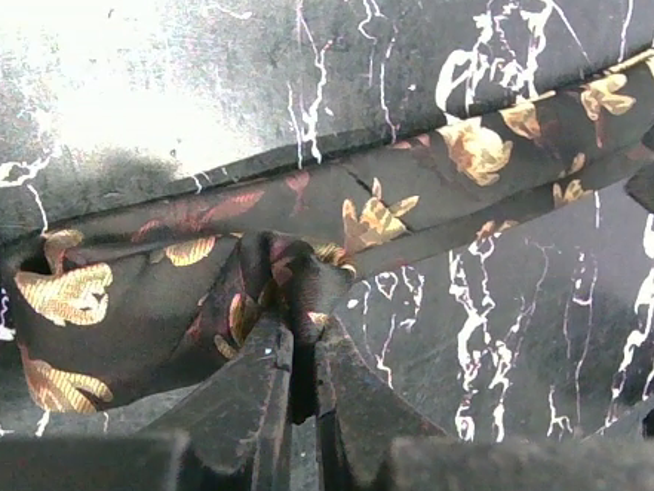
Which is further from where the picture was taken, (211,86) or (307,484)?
(307,484)

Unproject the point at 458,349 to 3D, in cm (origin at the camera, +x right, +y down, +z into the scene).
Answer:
(5.3, 4.2, 25.9)

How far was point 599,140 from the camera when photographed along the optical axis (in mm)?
248

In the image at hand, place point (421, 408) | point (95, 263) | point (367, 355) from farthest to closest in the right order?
point (421, 408)
point (367, 355)
point (95, 263)

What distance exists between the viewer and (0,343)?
150 millimetres

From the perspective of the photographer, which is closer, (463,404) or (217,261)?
(217,261)

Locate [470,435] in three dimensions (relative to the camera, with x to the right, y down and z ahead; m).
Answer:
(0.063, 0.084, 0.283)

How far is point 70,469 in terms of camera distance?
3.2 cm

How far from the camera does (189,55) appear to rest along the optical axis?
158mm

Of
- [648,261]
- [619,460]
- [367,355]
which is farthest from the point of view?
[648,261]

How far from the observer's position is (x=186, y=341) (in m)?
0.142

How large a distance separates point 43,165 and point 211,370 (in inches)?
2.39

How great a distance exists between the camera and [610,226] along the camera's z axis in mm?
302

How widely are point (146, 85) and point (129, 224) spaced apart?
0.034 metres

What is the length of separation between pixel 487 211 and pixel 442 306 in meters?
0.041

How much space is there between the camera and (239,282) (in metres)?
0.144

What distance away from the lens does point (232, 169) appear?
174mm

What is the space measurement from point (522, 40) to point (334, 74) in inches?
3.28

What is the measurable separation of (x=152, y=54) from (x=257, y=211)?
0.046m

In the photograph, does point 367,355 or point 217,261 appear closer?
point 217,261

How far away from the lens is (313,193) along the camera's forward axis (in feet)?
0.578

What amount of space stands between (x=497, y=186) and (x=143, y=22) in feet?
0.418

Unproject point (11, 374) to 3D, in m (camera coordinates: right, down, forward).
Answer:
(-0.077, 0.031, 0.154)
